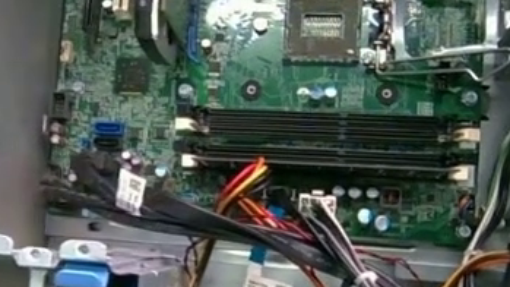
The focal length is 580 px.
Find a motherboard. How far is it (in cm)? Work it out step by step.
Pixel: (269, 8)
Edge pixels: (62, 38), (476, 48)
Size in pixels = √((476 - 62)² + (48 - 38)²) = 414 px
True size ≈ 23.3 cm
Distance from the camera = focal length × true size / size in pixels = 580 × 23.3 / 414 = 32.6 cm
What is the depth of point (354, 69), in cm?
32.4
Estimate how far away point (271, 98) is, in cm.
33.2
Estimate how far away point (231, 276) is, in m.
0.341
